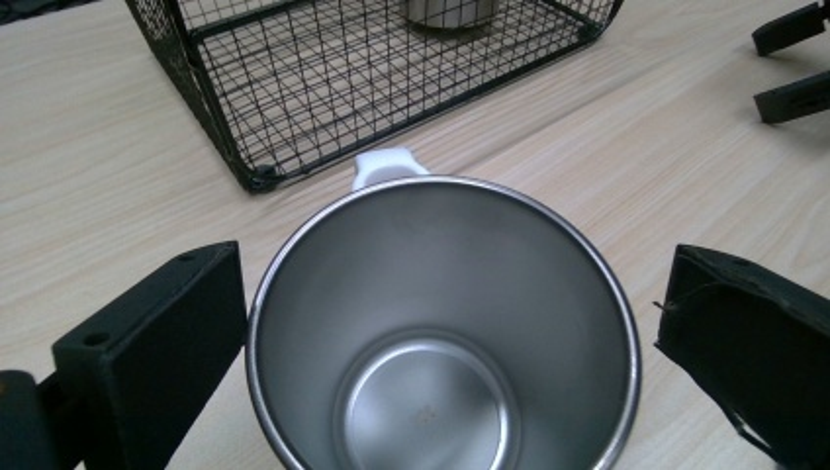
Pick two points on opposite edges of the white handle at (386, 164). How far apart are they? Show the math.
True size ≈ 2.1 cm
Endpoints: (355, 172), (416, 158)
Apparent size = √((416 - 355)² + (172 - 158)²) = 63 px
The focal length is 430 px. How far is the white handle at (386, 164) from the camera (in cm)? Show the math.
Depth = focal length · true size / apparent size = 430 · 2.1 / 63 = 14.3 cm
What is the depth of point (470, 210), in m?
0.10
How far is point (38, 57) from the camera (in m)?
0.34
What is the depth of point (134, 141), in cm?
27.7
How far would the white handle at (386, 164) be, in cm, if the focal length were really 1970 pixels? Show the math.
Depth = focal length · true size / apparent size = 1970 · 2.1 / 63 = 65.7 cm
